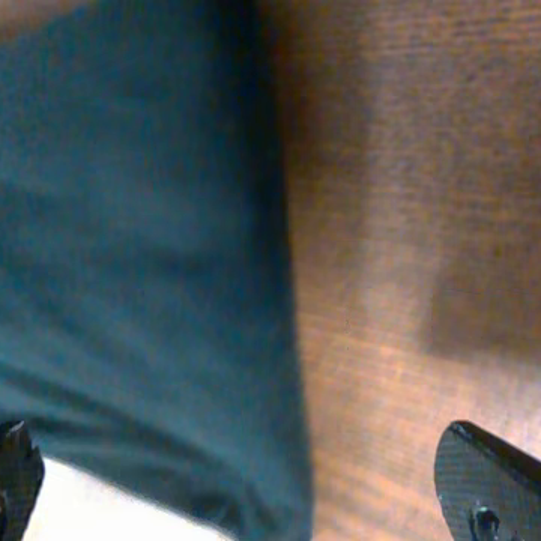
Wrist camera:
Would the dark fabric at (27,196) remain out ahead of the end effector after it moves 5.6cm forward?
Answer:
Yes
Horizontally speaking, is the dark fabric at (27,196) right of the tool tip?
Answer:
No
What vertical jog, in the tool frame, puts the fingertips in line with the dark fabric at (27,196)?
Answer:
Up: 2.3cm
